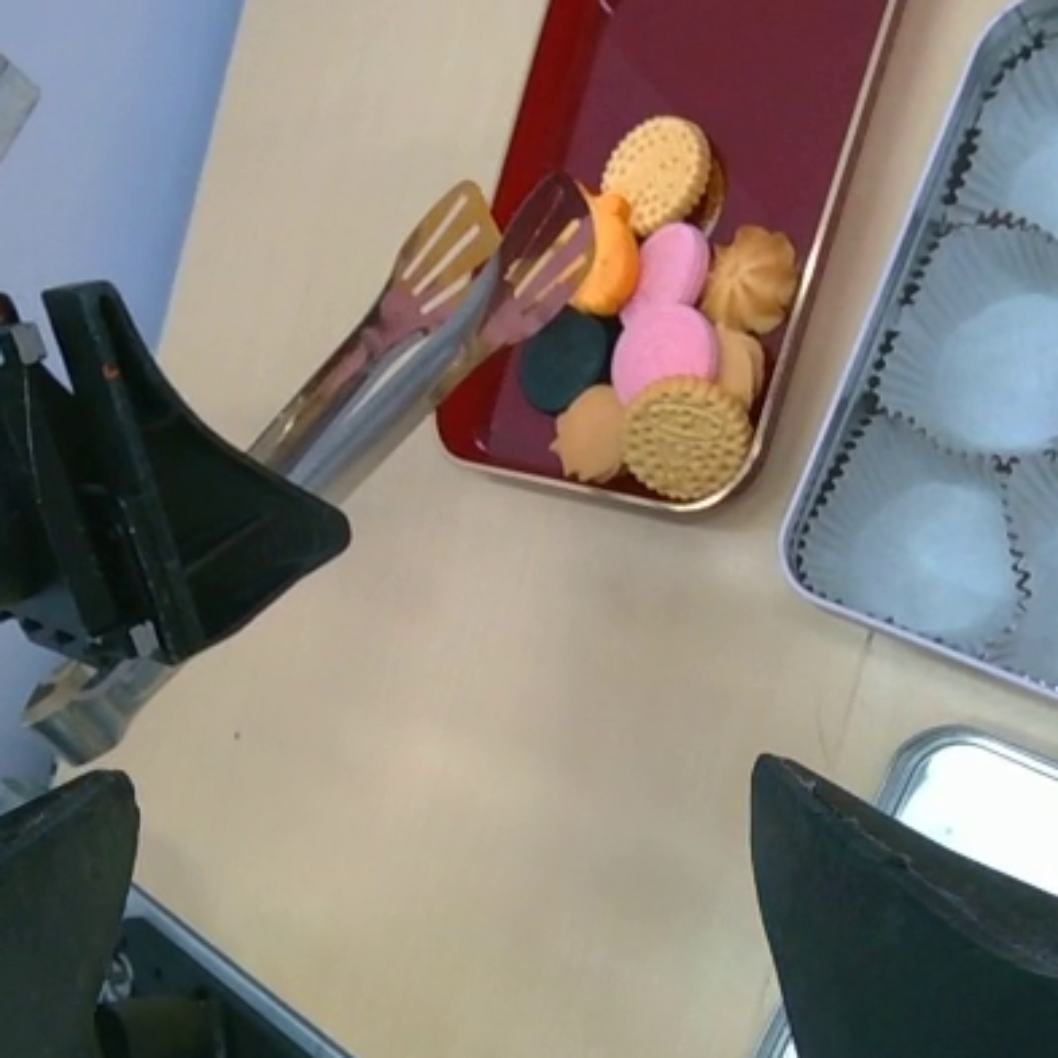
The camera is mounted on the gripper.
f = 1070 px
Q: After rotating the image a quarter turn to the left, would the white fluted paper cup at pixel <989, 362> sit above or below the pink cookie at pixel <671, 337>?
Options: above | below
A: above
Q: If the pink cookie at pixel <671, 337> tows the white fluted paper cup behind it, which way is the pair heading in the image, left or right?
Options: left | right
A: left
